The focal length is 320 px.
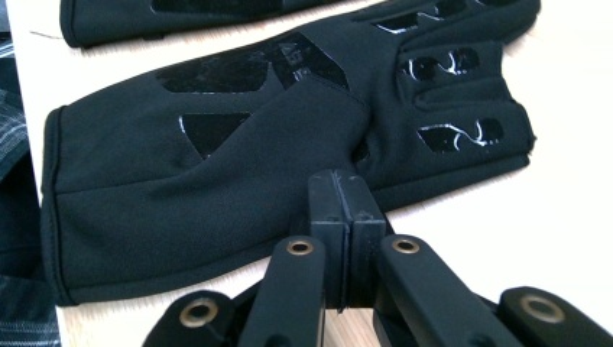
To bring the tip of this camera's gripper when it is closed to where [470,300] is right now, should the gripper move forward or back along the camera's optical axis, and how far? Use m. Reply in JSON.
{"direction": "back", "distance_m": 0.061}

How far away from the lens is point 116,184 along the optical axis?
0.385 feet

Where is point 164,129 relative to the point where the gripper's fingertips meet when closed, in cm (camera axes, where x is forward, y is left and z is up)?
(1.8, 6.8, 2.5)

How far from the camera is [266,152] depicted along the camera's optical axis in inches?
4.91

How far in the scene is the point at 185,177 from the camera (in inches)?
4.55

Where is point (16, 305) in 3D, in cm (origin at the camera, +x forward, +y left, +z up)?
(19.9, 18.4, -8.4)

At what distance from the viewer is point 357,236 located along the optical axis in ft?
0.250

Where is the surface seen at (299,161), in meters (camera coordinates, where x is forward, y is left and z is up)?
(0.123, 0.002, 0.005)

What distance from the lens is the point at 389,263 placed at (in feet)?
0.203

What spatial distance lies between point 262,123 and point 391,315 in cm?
8.8

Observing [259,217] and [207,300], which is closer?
[207,300]

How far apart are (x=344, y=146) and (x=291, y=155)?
2.3 centimetres

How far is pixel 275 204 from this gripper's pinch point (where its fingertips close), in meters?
0.020

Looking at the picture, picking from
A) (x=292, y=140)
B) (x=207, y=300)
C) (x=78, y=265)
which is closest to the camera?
(x=207, y=300)

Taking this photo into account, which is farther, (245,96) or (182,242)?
(245,96)

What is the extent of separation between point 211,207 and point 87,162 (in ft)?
0.185

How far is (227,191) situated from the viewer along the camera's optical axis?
117 millimetres

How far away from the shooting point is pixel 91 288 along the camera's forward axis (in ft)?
0.324

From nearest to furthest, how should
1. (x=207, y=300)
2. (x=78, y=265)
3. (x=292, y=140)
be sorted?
(x=207, y=300) < (x=78, y=265) < (x=292, y=140)

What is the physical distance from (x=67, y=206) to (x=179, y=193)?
38 mm

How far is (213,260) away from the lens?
0.360ft

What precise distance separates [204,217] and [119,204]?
1.19 inches

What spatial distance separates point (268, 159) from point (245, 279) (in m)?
0.046

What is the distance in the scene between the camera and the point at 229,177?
12.0 cm

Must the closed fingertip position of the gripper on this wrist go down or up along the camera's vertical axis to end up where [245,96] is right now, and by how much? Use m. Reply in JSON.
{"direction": "up", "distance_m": 0.042}

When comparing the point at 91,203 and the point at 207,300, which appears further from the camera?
the point at 91,203

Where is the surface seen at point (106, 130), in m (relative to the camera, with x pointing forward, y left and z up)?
(0.136, 0.087, 0.018)
